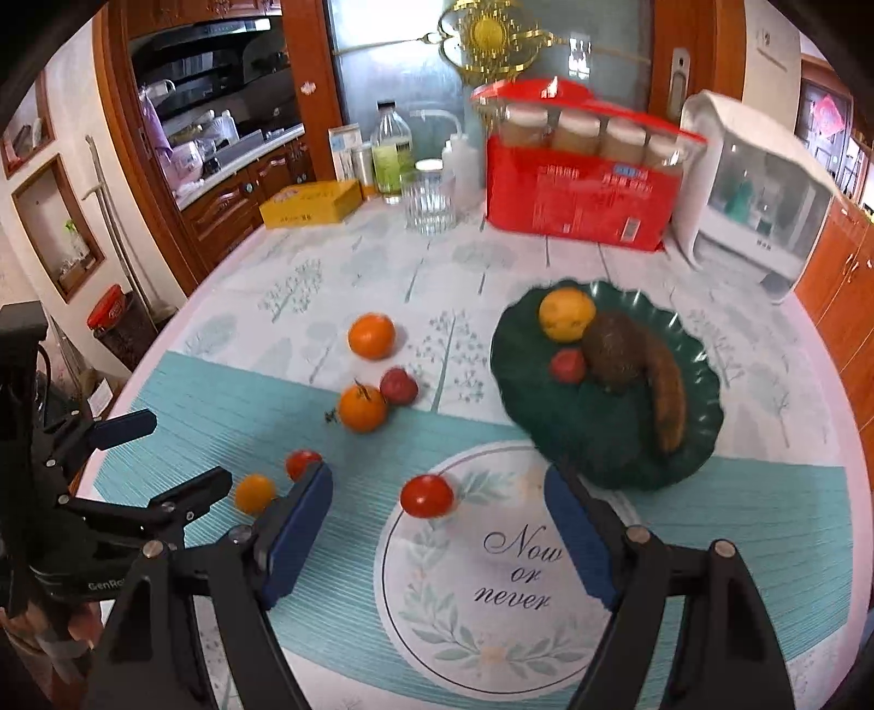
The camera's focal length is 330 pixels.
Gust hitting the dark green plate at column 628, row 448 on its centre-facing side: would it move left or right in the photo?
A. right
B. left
A
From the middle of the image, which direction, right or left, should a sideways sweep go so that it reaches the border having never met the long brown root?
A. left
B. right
A
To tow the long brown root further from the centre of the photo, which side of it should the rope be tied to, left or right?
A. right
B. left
A
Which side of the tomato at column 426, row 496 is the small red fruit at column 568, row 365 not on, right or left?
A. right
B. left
B
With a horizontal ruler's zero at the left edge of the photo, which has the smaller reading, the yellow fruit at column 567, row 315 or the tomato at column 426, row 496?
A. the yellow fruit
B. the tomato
B
